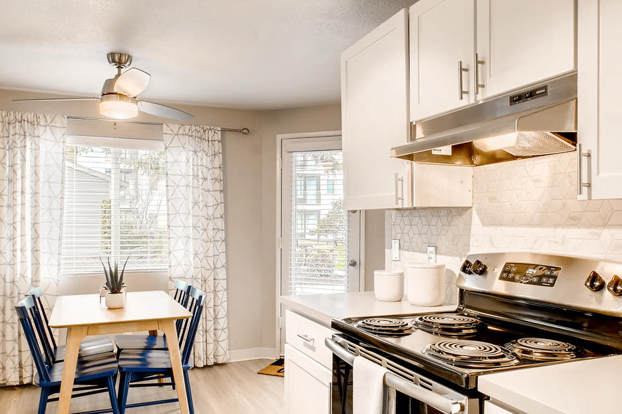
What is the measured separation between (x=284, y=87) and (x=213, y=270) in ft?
5.93

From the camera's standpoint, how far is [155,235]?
4.66 metres

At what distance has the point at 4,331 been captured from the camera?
4.03 m

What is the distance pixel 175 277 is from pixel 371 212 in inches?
75.3

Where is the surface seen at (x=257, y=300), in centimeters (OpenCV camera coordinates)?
(-54, 93, 499)

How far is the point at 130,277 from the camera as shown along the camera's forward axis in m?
4.55

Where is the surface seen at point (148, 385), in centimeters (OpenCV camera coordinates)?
(-113, 124, 346)

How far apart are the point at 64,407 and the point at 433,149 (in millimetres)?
2441

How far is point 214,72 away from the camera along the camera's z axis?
12.5 ft

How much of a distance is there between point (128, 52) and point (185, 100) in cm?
133

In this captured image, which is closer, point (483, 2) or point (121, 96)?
point (483, 2)

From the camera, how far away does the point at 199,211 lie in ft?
15.4

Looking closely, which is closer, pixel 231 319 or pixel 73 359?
pixel 73 359

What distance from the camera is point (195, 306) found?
321cm

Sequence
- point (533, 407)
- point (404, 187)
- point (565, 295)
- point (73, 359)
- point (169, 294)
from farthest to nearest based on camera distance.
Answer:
point (169, 294), point (73, 359), point (404, 187), point (565, 295), point (533, 407)

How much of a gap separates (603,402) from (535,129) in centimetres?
74

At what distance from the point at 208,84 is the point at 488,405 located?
351cm

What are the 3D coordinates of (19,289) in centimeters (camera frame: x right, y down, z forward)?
(-237, 68, 409)

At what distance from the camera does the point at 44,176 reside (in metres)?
4.24

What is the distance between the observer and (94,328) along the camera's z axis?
2.84 meters

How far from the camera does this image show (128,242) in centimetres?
456

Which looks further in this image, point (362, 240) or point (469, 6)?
point (362, 240)

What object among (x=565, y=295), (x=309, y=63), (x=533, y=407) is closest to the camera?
(x=533, y=407)
